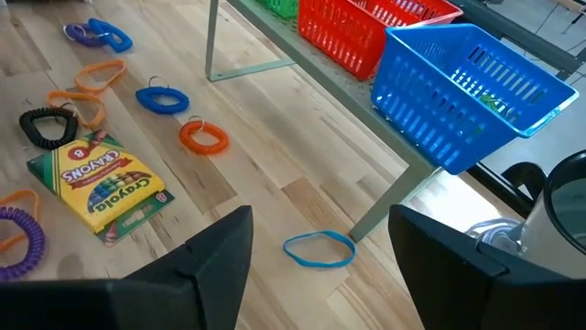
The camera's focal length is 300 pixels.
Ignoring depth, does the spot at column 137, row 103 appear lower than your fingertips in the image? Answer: No.
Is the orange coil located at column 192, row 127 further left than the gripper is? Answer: yes
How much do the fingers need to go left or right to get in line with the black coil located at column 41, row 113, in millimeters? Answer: It comes to 286 mm to the left.
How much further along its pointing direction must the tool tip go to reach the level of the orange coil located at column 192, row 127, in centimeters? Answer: About 25.5 cm, forward only.
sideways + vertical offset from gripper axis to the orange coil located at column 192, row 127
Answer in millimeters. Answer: The sideways and vertical offset from the gripper's axis to the orange coil located at column 192, row 127 is 141 mm to the left and 29 mm down.
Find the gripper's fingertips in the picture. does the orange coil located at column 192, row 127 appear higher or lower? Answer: The orange coil located at column 192, row 127 is higher in the picture.
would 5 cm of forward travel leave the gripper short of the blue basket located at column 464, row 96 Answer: yes
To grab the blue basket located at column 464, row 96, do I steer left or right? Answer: Right!
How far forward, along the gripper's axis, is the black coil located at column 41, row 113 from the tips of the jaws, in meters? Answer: Around 0.213 m forward.
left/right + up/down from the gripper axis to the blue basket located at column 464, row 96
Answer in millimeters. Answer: You'd move 92 mm to the right and 31 mm up.
